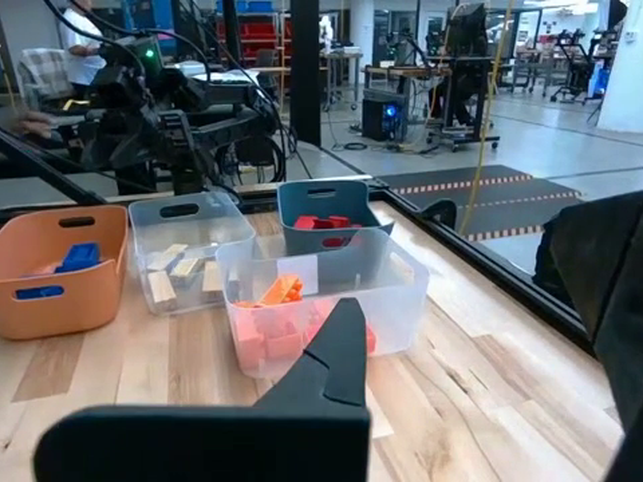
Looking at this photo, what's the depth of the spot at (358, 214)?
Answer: about 68.8 centimeters
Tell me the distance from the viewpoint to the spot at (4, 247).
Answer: about 51.1 centimeters
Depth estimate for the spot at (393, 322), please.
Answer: about 42.7 centimeters
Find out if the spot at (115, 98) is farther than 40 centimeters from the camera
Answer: yes
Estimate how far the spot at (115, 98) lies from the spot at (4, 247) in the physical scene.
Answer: about 23.2 centimeters
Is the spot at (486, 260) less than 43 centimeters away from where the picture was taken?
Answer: no
